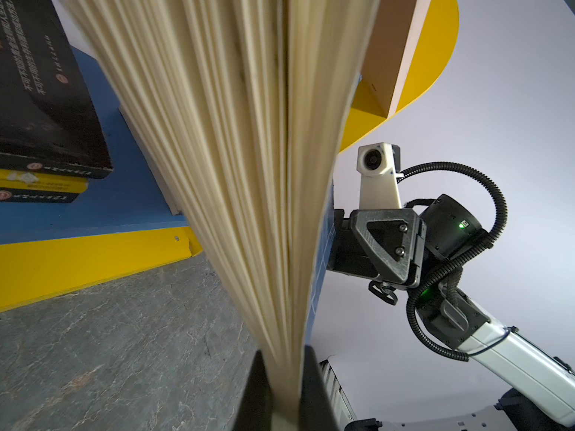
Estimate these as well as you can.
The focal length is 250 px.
Q: Would a 90 millimeters advance along the gripper axis leave the fingertips short of the level of the blue board @ (x=123, y=204)? (Y/N)
A: Y
Q: compared to the book @ (x=6, y=109), is the blue board @ (x=123, y=204) farther from or closer to the camera?
A: farther
Q: If the gripper wants to steer clear of the blue board @ (x=123, y=204), which way should it move laterally?
A: right
Q: Down or up: in the picture, where is the book @ (x=6, y=109) compared with the blue board @ (x=123, y=204)?
A: up
